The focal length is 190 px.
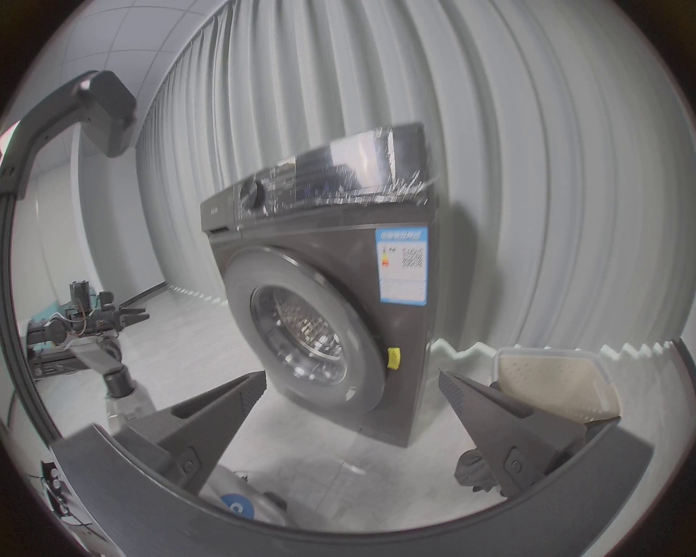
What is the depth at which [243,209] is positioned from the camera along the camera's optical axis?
0.333m

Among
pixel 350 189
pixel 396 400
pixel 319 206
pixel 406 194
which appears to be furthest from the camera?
pixel 396 400

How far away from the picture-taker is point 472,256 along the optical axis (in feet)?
2.102

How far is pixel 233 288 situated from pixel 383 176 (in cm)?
44.2

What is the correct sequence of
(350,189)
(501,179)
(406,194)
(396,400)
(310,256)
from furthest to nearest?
1. (501,179)
2. (396,400)
3. (310,256)
4. (350,189)
5. (406,194)

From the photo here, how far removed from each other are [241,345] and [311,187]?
49.09 inches

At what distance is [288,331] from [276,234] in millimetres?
370

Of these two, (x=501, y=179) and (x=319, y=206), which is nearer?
(x=319, y=206)

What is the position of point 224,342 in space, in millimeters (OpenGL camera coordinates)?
(-892, -461, -1168)

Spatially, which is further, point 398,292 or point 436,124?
point 436,124

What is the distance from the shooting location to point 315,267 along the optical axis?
0.315 metres

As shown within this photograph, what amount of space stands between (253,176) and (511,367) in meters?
0.802

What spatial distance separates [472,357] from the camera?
2.591 feet

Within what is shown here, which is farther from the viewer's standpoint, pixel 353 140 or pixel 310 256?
pixel 310 256

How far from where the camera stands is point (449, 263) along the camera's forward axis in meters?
0.738

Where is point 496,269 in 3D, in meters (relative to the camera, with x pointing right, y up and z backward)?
(0.621, 0.037, -0.670)

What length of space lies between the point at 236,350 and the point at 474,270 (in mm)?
1392

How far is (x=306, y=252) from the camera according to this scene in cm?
30.9

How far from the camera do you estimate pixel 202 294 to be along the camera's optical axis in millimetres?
1910

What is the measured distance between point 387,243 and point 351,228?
2.09 inches

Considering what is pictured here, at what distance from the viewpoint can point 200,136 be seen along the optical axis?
38.89 inches

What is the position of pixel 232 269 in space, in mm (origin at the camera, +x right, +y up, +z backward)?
(-273, 21, -402)

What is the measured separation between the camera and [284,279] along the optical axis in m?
0.318
